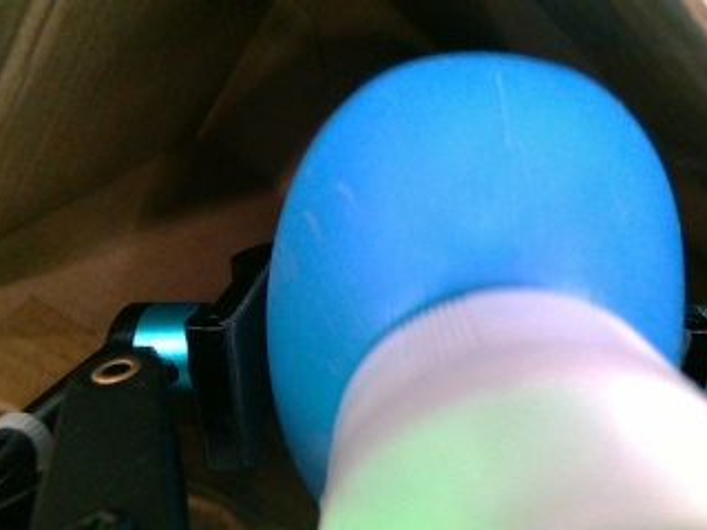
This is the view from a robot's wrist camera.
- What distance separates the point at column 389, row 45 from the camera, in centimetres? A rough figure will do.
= 19
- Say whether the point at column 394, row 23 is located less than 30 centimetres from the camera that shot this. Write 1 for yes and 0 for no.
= 1
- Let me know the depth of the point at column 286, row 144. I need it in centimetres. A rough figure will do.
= 21
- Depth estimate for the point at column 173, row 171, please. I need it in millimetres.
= 170
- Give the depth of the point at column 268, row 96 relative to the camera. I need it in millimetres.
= 202
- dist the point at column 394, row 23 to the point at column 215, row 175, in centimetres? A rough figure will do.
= 9
